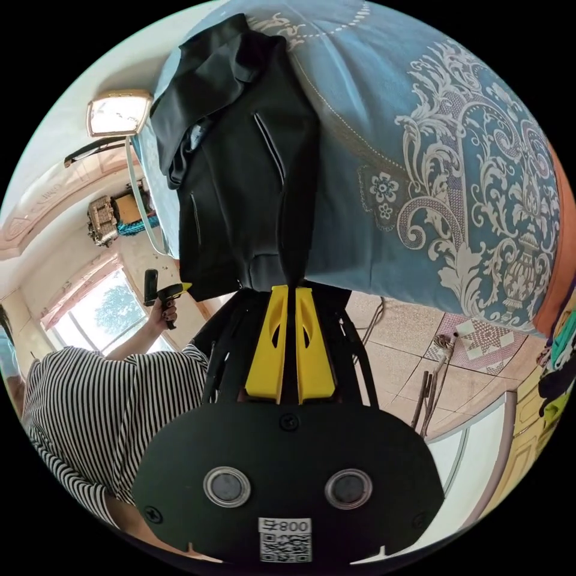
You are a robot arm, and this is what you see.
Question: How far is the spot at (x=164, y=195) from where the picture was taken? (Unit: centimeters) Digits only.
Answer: 81.0

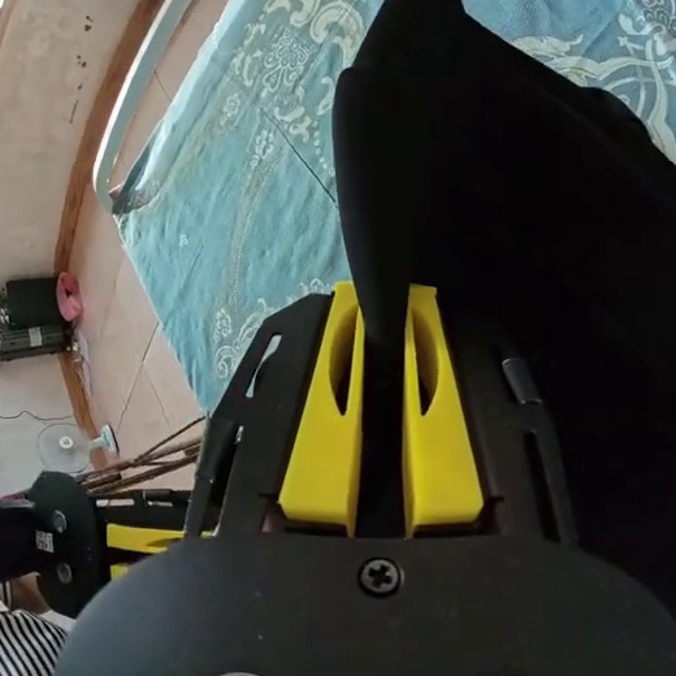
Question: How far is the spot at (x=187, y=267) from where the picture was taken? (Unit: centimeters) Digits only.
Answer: 84.2

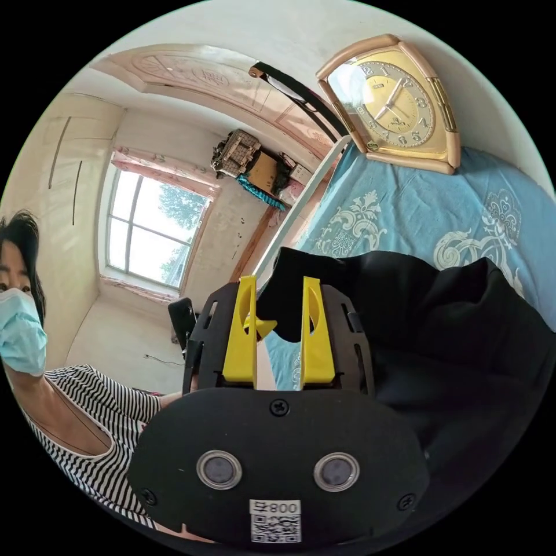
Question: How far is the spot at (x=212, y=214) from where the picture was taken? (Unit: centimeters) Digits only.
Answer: 336.2

